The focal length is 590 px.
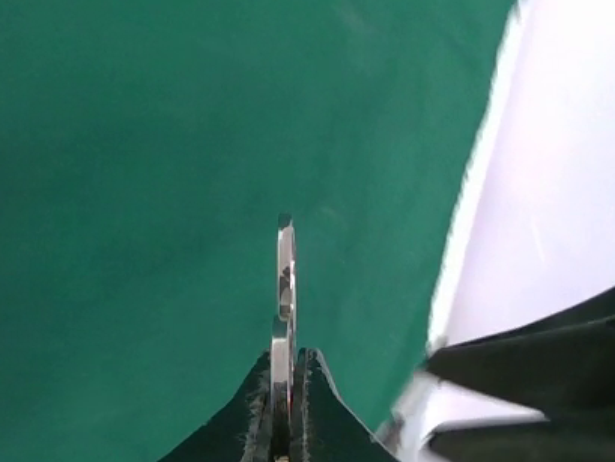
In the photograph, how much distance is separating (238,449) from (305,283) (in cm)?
26.9

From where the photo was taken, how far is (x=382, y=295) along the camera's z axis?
491mm

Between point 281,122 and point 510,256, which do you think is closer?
point 281,122

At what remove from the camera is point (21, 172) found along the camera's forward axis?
168 mm

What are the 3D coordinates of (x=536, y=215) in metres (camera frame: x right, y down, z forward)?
(0.312, -0.020, 0.790)

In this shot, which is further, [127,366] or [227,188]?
[227,188]

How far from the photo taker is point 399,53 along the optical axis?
377mm

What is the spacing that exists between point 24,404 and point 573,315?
0.21 metres

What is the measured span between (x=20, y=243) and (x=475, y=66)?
465 mm

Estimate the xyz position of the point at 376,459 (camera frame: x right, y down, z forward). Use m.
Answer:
(0.009, 0.031, 0.078)

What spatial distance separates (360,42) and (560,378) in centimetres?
20.2

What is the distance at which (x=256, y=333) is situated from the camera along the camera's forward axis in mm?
315

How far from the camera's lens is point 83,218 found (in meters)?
0.19

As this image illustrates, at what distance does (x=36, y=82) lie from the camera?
0.541 ft

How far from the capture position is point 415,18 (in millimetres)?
385

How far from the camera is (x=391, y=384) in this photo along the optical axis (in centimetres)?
60.5

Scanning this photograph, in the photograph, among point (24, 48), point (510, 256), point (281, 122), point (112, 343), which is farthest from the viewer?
point (510, 256)

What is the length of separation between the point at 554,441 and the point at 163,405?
0.16 m

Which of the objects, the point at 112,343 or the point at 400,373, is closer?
the point at 112,343

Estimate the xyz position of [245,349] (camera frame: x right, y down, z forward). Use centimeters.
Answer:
(-3.3, 6.3, 31.0)

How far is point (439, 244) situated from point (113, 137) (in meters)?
0.47

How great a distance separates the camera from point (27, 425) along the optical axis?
7.63 inches

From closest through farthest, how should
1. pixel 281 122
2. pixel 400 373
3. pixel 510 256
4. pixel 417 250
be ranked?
pixel 281 122 < pixel 417 250 < pixel 400 373 < pixel 510 256
